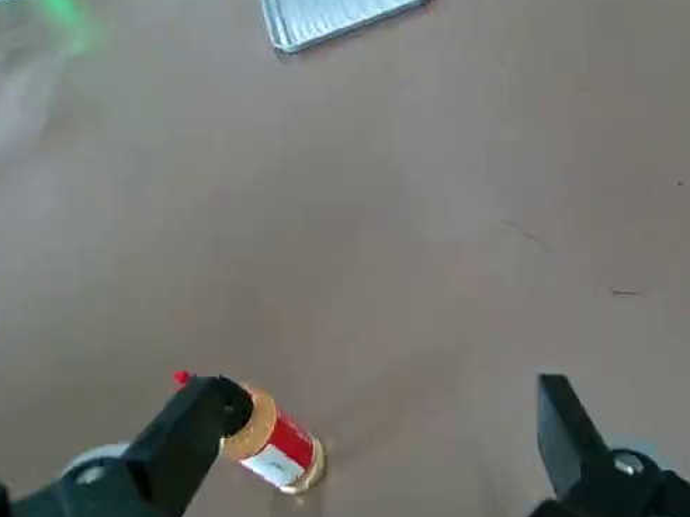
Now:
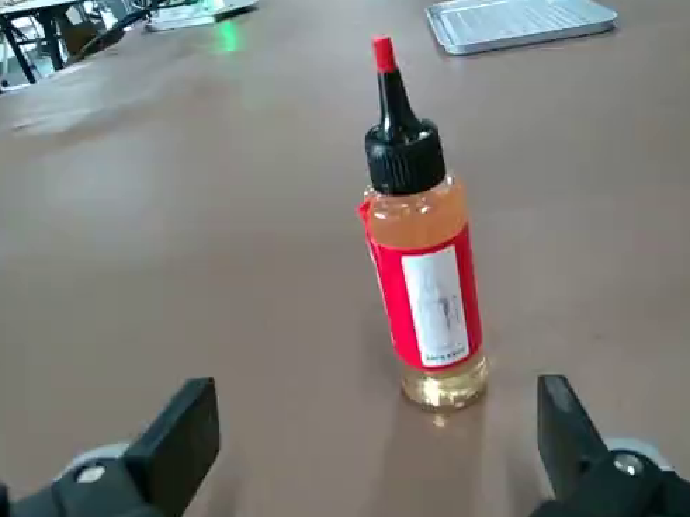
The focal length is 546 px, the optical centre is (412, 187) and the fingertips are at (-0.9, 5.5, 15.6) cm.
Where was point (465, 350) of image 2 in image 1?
[302, 470]
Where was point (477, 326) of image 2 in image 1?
[306, 453]
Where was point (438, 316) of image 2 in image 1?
[276, 470]
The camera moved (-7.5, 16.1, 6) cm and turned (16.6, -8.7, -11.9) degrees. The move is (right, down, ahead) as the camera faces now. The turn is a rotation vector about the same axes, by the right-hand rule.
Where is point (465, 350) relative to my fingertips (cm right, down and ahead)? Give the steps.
Same point in image 1: (302, 470)
Lens distortion: small
Without the rotation = (302, 470) rotated by (-16.6, 8.7, 11.9) degrees = (287, 670)
Disparity in y = 670 − 350 = 320 px
Pixels from centre = 670 − 187 = 483 px
Depth = (focal length × move down − pixels from centre × move ahead) ÷ disparity = (546 × 16.1 − 483 × 6) ÷ 320 = (8790.6 − 2898) ÷ 320 = 5892.6 ÷ 320 = 18.4 cm
Right of the camera = (x − centre x) × depth ÷ focal length = (465 − 412) × 18.4 ÷ 546 = 1.8 cm
Down from the camera = (y − centre y) × depth ÷ focal length = (350 − 187) × 18.4 ÷ 546 = 5.5 cm
Offset = (right, down, depth) − fingertips = (1.8, 5.5, 18.4) − (-0.9, 5.5, 15.6) = (2.7, 0.0, 2.8) cm
Between the fingers? no
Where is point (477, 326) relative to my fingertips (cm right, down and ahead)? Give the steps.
Same point in image 1: (306, 453)
Lens distortion: small
Without the rotation = (306, 453) rotated by (-16.6, 8.7, 11.9) degrees = (297, 648)
Disparity in y = 648 − 326 = 322 px
Pixels from centre = 648 − 187 = 461 px
Depth = (focal length × move down − pixels from centre × move ahead) ÷ disparity = (546 × 16.1 − 461 × 6) ÷ 322 = (8790.6 − 2766) ÷ 322 = 6024.6 ÷ 322 = 18.7 cm
Right of the camera = (x − centre x) × depth ÷ focal length = (477 − 412) × 18.7 ÷ 546 = 2.2 cm
Down from the camera = (y − centre y) × depth ÷ focal length = (326 − 187) × 18.7 ÷ 546 = 4.8 cm
Offset = (right, down, depth) − fingertips = (2.2, 4.8, 18.7) − (-0.9, 5.5, 15.6) = (3.1, -0.7, 3.1) cm
Between the fingers? no
